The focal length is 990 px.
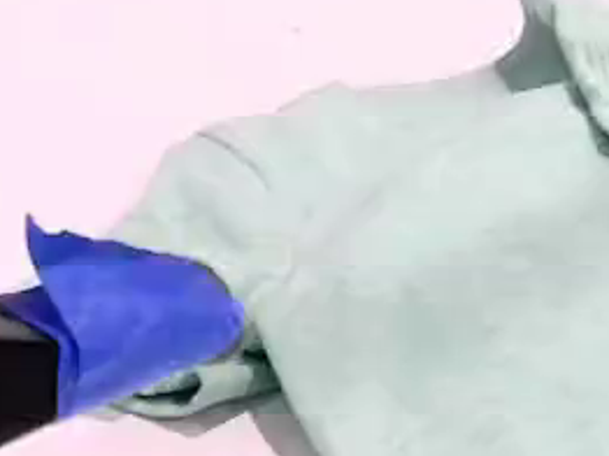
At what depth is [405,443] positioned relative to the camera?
16.4 centimetres

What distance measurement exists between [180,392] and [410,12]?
0.906ft

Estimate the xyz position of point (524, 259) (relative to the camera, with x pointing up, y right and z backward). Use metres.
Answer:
(-0.008, 0.048, -0.217)

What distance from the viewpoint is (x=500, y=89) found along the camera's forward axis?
0.317m

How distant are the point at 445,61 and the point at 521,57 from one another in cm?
4.7

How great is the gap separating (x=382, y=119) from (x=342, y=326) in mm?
118

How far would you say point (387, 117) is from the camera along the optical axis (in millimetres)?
301

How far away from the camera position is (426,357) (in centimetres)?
18.7

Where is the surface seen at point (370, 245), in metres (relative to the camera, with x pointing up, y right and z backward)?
(-0.005, 0.015, -0.227)

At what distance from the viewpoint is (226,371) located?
18.6cm

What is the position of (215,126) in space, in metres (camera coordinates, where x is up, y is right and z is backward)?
(0.031, -0.026, -0.293)

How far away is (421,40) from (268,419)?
0.239 metres

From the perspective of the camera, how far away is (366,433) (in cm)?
16.7

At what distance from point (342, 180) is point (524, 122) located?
0.054 meters

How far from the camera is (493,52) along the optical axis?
366mm

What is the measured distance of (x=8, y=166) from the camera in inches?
11.81

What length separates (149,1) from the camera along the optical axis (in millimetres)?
468

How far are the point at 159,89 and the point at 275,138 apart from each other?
0.277 feet
